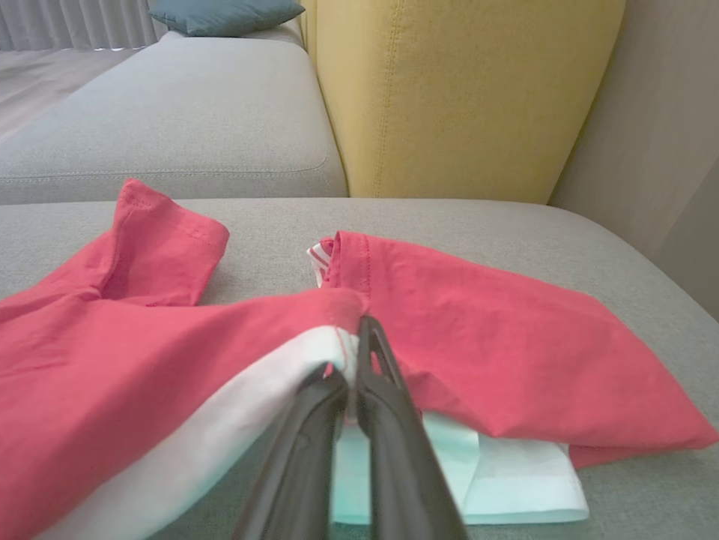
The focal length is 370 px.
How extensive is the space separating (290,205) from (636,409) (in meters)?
0.33

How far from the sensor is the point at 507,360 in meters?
0.20

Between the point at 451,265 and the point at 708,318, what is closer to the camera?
the point at 451,265

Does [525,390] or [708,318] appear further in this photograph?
[708,318]

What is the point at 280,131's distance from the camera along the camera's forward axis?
634 mm

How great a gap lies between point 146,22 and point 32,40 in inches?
36.94

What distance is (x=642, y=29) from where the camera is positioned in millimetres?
453

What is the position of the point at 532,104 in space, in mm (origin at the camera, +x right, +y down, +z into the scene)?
(218, -208, 485)

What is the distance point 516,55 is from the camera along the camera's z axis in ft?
1.47

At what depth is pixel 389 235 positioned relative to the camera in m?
0.35

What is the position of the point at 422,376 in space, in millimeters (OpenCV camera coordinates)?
(29, 49, 169)

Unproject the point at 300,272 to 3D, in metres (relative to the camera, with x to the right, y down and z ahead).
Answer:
(-0.046, 0.002, 0.284)

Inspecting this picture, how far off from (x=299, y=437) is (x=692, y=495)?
0.768 ft

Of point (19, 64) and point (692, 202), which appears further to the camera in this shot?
point (19, 64)

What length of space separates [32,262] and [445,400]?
0.32m

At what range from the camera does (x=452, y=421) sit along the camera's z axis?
0.17m

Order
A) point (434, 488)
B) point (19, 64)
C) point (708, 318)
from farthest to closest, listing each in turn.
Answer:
1. point (19, 64)
2. point (708, 318)
3. point (434, 488)

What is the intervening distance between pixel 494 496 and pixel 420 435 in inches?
5.08

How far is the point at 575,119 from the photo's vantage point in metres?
0.52

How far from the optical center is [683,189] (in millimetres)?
415

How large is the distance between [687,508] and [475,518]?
4.61 inches

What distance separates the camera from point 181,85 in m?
0.77

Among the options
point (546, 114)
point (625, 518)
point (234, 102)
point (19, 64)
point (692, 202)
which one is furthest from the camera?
point (19, 64)
